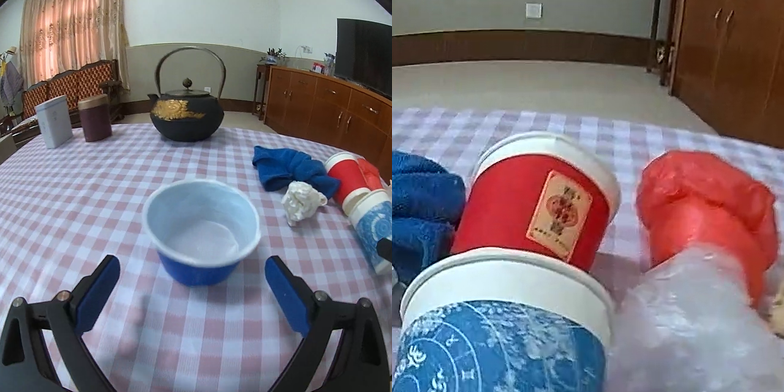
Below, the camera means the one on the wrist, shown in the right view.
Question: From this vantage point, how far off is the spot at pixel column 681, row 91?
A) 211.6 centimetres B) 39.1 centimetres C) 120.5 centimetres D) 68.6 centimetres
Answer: A

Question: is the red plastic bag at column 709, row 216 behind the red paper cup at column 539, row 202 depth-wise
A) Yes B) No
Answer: A

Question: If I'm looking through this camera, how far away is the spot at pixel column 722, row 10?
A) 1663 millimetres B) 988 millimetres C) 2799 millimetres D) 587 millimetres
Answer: A

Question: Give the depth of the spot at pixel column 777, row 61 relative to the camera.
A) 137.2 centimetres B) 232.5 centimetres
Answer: A

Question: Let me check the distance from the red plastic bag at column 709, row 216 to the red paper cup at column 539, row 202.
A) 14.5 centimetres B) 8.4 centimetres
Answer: B

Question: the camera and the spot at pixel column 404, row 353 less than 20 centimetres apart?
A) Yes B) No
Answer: A

